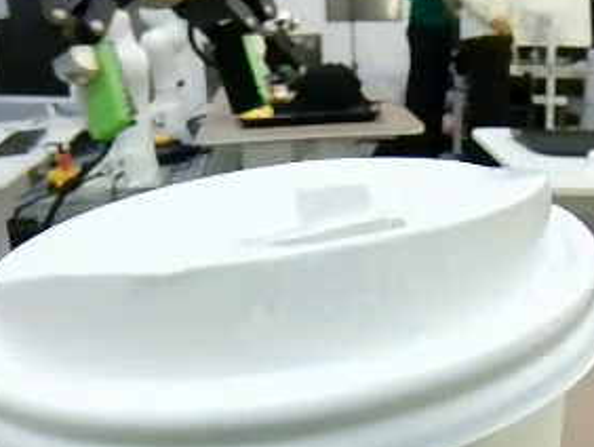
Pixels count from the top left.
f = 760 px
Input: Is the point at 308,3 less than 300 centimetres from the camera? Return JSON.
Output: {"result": false}
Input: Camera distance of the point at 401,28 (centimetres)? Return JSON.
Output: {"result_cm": 610}
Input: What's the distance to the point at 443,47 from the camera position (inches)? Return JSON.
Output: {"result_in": 182}
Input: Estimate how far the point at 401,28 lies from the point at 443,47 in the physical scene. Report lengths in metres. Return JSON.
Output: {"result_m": 1.58}
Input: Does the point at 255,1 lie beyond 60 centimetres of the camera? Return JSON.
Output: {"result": false}
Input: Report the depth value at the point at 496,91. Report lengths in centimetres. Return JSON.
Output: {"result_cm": 416}
